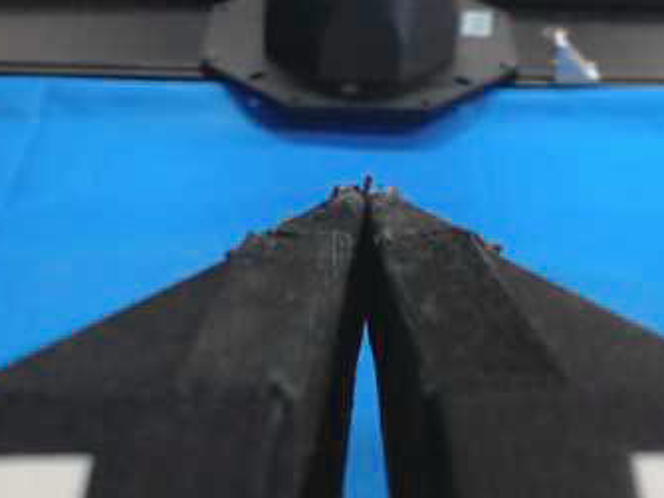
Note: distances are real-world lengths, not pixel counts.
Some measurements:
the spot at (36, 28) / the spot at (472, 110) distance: 315 millimeters
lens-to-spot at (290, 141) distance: 737 millimeters
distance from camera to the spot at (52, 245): 145 millimeters
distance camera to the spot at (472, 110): 760 millimeters
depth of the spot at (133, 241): 660 millimeters
